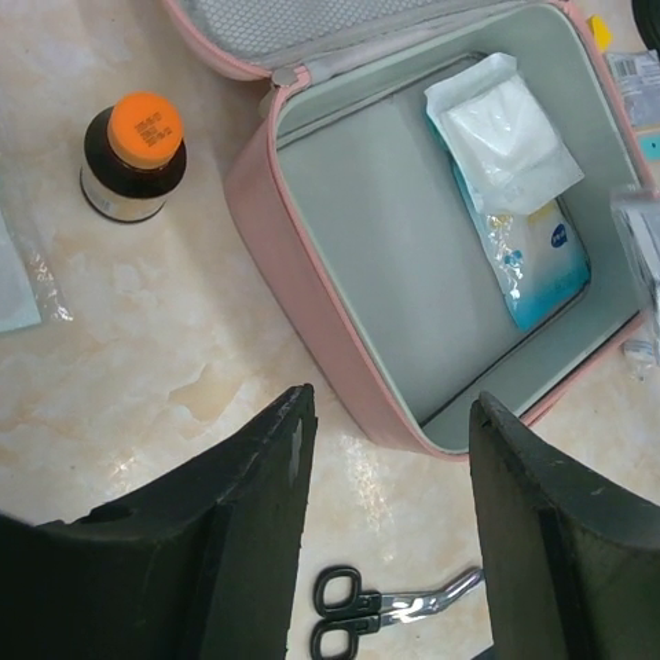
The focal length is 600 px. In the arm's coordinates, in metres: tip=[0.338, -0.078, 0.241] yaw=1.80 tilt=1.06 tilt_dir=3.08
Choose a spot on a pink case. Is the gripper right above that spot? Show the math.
Pink case: at (261, 205)
Going straight down, the gripper lands at: (209, 403)
Offset right in the image ≈ 0.012 m
Offset up in the image ≈ 0.104 m
Image right, in the arm's axes = (cos(yaw), sin(yaw)) = (cos(1.80), sin(1.80)) = (-0.227, 0.974)
Image up, in the arm's axes = (-sin(yaw), cos(yaw)) = (-0.974, -0.227)
Move = offset right * image right + offset up * image up = 0.012 * (-0.227, 0.974) + 0.104 * (-0.974, -0.227) = (-0.104, -0.012) m
Target = tip + move = (0.338, -0.078) + (-0.104, -0.012) = (0.234, -0.090) m
Distance to move = sqrt((-0.104)^2 + (-0.012)^2) = 0.105 m
Lined up (within 0.02 m)? 0.105 >= 0.02, so no
